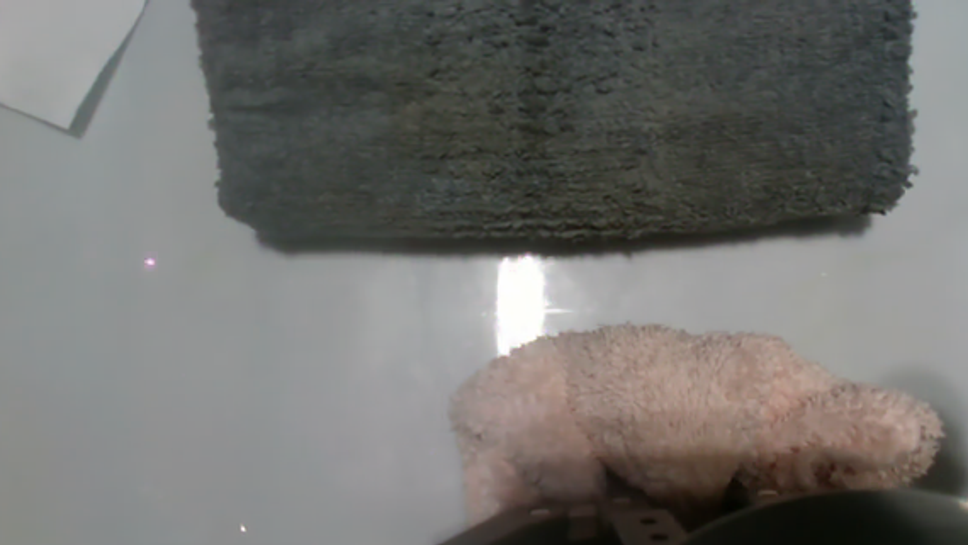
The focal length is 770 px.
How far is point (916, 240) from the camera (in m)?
0.241
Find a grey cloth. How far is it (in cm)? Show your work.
Pixel: (515, 119)
Opposite edges: (214, 121), (909, 121)
Apparent size = 909 - 214 = 695 px
True size ≈ 18.4 cm
Distance from the camera = focal length × true size / apparent size = 770 × 18.4 / 695 = 20.4 cm
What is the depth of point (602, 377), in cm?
15.8
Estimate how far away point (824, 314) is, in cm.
23.9
